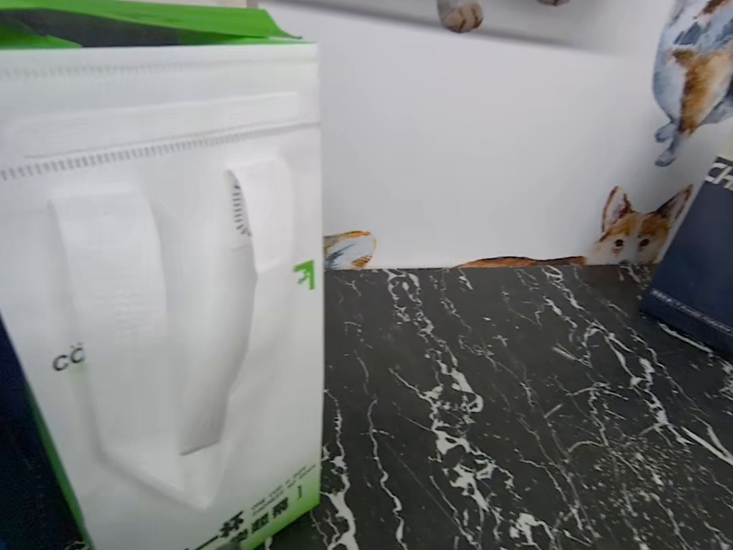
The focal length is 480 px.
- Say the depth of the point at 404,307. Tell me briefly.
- The point at 404,307 sits about 514 mm away.
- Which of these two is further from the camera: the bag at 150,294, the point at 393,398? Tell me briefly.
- Farther: the point at 393,398
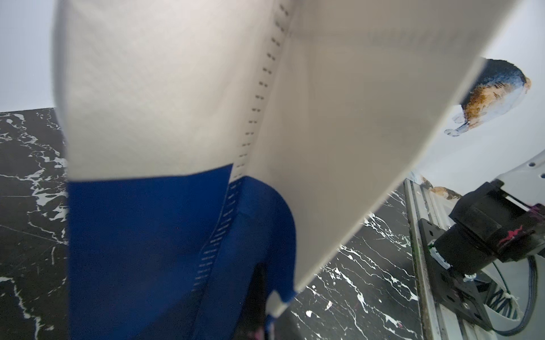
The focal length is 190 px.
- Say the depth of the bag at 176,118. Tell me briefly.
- The bag at 176,118 sits about 51 mm away.
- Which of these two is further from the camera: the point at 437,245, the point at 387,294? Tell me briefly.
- Farther: the point at 437,245
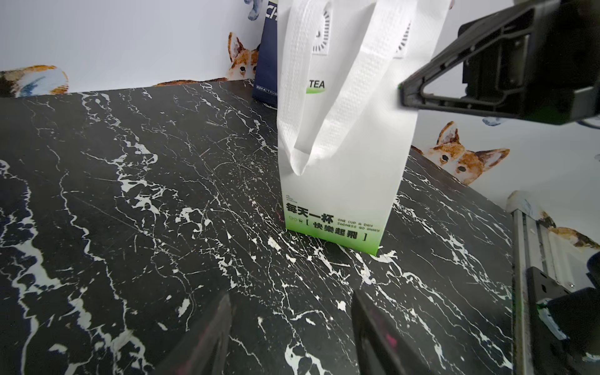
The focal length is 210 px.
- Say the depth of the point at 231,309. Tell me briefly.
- The point at 231,309 sits about 81 mm away.
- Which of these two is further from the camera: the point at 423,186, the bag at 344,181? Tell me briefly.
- Farther: the point at 423,186
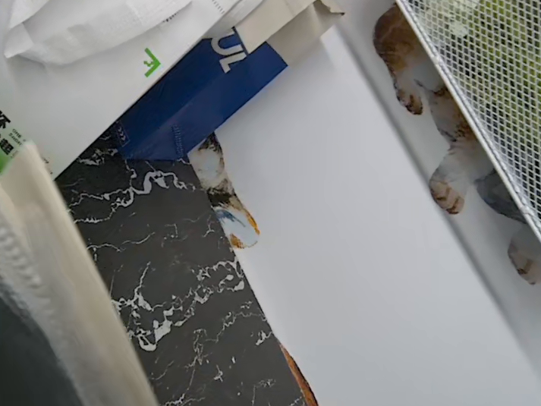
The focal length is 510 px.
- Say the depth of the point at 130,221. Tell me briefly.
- The point at 130,221 sits about 534 mm away.
